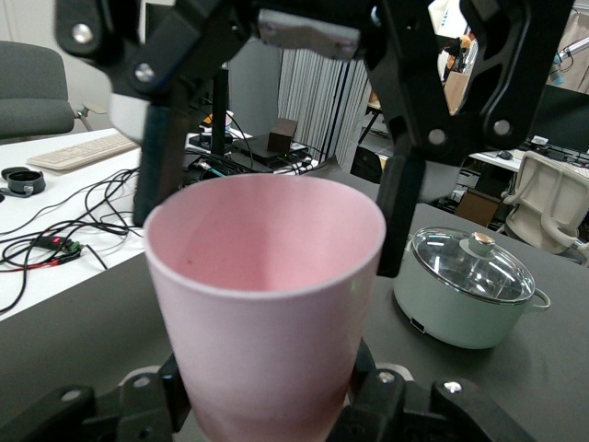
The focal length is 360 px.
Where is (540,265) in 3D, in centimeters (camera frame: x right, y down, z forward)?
(70.4, 11.8, 102.3)

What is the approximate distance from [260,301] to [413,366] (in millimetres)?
632

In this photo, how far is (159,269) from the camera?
0.08 metres

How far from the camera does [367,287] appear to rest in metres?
0.10

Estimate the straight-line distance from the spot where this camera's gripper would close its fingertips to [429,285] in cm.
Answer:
55.5

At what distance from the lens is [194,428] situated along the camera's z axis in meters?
0.47

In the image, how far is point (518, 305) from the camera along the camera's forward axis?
2.023 ft

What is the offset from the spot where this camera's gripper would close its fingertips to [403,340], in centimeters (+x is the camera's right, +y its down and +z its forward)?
(21.2, 15.6, 51.0)

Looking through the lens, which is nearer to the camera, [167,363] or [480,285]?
[167,363]

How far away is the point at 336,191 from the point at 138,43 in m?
0.08

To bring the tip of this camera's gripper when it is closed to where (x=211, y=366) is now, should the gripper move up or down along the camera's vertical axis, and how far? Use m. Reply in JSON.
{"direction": "up", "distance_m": 0.025}

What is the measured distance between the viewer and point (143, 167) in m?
0.11

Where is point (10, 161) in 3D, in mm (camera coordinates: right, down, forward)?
(-795, -176, 980)

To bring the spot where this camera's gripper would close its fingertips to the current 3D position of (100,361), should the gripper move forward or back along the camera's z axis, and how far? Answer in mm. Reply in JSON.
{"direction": "forward", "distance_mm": 362}

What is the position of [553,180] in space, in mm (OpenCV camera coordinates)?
(1270, -223, 1752)

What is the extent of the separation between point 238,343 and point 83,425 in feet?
0.19

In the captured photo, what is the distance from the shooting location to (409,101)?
12.0 cm

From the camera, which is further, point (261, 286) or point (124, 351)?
point (124, 351)

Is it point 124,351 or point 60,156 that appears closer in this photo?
point 124,351

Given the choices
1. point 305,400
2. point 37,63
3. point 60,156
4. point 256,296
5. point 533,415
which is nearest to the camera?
point 256,296

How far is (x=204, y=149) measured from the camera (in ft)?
3.91

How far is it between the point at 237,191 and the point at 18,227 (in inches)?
33.42

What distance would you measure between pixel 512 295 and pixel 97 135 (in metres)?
1.31

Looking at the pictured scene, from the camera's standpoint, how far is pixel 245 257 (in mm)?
134

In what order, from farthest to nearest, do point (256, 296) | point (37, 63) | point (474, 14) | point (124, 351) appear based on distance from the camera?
point (37, 63) → point (124, 351) → point (474, 14) → point (256, 296)

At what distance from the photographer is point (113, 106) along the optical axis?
11.5 centimetres

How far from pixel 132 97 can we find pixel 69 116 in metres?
2.13
